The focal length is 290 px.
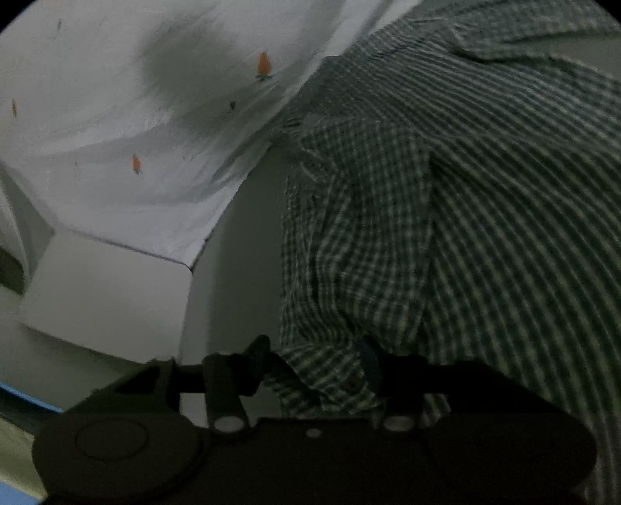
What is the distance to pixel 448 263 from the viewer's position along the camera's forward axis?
18.4cm

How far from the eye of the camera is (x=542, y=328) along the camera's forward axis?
11.7 centimetres

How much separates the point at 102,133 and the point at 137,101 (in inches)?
6.02

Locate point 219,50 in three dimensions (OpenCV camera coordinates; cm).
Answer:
(-20.7, -46.5, 45.1)

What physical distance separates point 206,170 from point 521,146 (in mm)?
748

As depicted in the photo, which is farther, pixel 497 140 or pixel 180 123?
pixel 180 123

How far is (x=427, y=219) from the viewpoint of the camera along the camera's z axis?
0.665ft

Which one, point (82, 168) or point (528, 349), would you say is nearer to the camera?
point (528, 349)

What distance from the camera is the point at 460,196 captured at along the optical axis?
19.2 centimetres

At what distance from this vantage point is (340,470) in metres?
0.043

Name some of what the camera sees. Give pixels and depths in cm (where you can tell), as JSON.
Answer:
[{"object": "blue strip", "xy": [23, 396]}, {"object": "folded-over sleeve", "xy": [361, 233]}, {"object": "white flat block", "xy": [104, 295], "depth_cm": 72.9}]

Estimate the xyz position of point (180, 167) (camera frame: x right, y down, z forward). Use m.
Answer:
(-0.373, -0.283, 0.690)

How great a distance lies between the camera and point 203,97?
1.779 feet

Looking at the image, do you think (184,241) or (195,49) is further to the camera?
(184,241)

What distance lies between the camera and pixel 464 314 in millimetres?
162

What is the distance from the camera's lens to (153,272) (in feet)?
2.826

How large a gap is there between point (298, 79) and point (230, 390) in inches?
25.66

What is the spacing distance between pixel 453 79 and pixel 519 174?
0.509 feet
